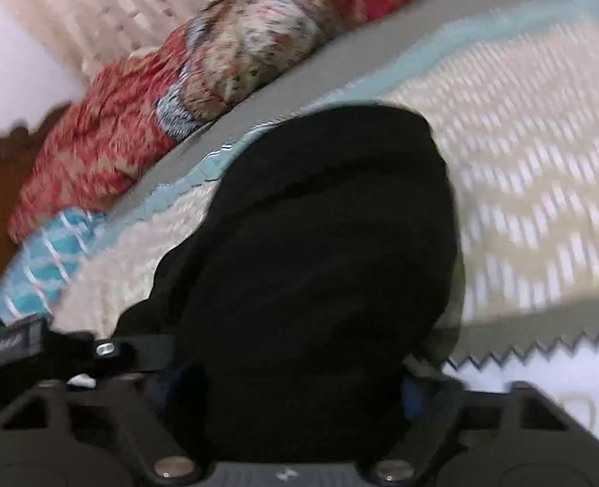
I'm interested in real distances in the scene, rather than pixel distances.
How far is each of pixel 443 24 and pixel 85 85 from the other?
151.3 cm

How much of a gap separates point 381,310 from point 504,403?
0.047m

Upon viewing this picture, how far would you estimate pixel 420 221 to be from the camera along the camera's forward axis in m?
0.127

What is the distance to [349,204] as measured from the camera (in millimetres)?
129

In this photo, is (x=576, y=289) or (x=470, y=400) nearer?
(x=470, y=400)

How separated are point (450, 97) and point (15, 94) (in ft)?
5.036

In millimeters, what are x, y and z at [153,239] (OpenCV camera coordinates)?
(-201, -8, 492)

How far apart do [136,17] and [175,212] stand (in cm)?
112.3

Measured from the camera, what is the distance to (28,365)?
0.379ft

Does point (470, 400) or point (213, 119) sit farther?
point (213, 119)

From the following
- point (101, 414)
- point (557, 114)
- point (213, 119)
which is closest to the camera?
point (101, 414)

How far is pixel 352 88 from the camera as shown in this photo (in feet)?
1.358

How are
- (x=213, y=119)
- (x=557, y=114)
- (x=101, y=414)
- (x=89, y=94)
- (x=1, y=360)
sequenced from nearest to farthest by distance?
1. (x=101, y=414)
2. (x=1, y=360)
3. (x=557, y=114)
4. (x=213, y=119)
5. (x=89, y=94)

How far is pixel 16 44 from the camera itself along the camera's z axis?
108.2cm

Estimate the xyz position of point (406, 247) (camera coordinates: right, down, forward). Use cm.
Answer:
(3.5, 0.1, 12.1)

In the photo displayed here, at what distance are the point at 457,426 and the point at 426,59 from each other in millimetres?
368

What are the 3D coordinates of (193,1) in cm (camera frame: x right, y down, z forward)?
(-35.8, -86.1, 108.5)

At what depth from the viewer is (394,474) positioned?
2.06 inches

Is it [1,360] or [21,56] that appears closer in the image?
[1,360]

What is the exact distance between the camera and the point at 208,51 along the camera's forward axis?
71.3 centimetres

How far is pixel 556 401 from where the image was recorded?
0.317 feet

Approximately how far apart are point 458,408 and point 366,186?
8.4cm

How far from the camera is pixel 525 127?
0.620 feet
